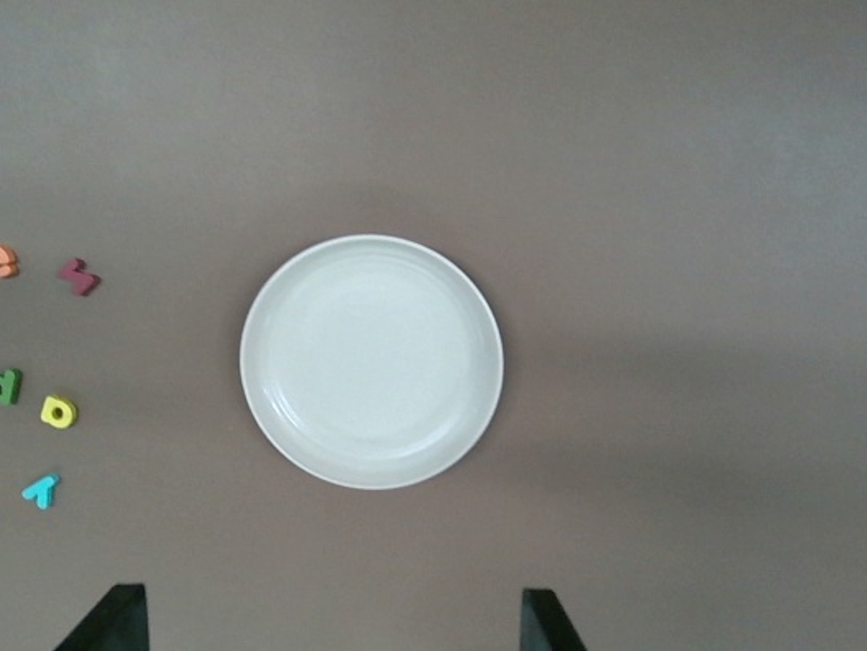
Please report the up or down distance, in the wrist camera image, between the gripper's pointing line and the beige plate at (371, 364). 2.5 centimeters up
What's the approach distance from the fingertips to the beige plate at (371, 364)? ~34.4 centimeters
Lateral offset, tool tip to the beige plate at (371, 364)? 0.6 centimeters to the right
